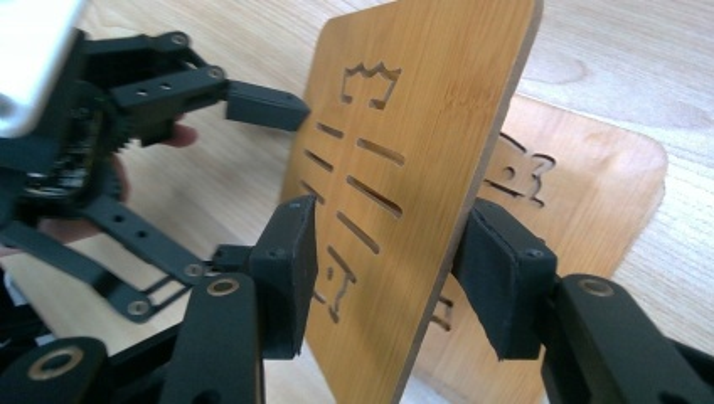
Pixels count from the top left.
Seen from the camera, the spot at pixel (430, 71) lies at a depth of 0.098 meters.
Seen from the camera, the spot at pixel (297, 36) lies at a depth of 0.223 meters.
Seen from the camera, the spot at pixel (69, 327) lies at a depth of 0.308 meters.
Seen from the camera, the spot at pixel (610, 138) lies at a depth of 0.153 meters.
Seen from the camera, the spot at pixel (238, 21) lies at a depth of 0.242 meters.
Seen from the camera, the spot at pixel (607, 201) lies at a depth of 0.152 meters.
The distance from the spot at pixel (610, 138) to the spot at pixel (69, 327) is 0.405 meters.
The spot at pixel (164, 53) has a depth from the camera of 0.167 meters.
